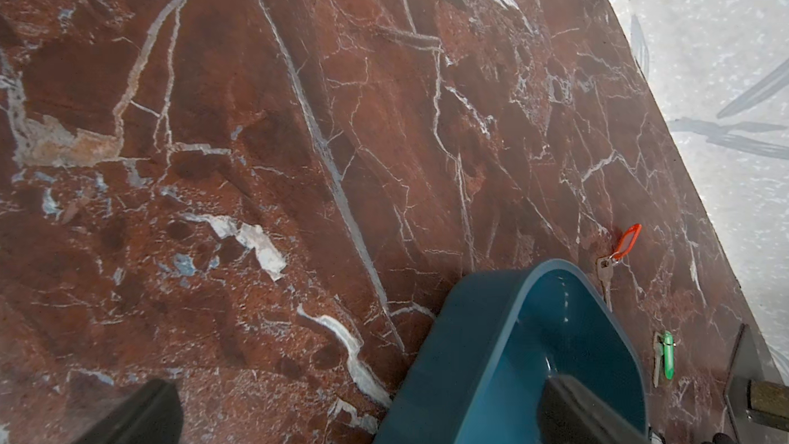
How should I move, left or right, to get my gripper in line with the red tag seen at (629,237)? Right.
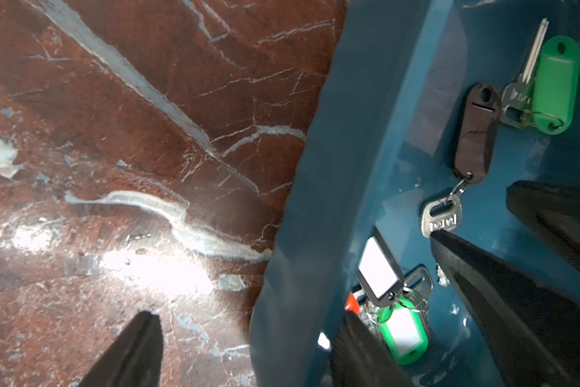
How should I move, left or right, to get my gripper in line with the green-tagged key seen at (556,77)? Right.
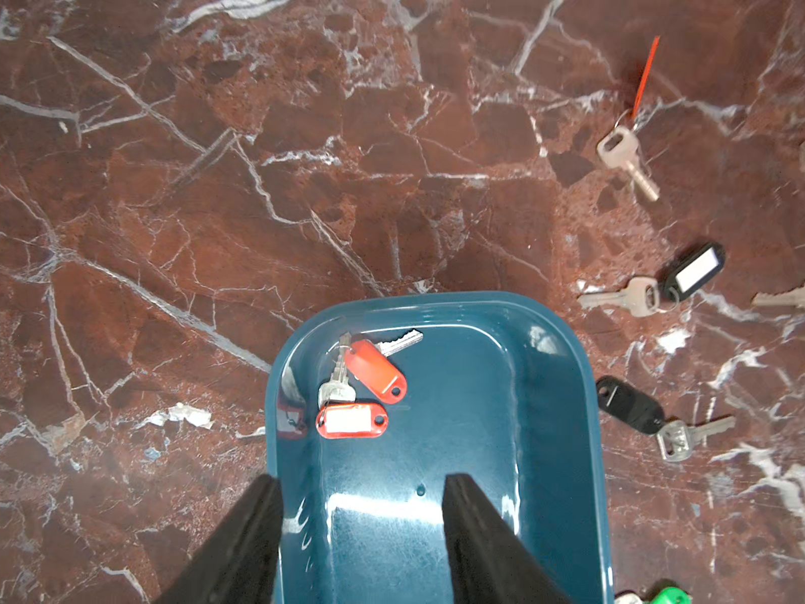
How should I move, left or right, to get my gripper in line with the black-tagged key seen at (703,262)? Right.
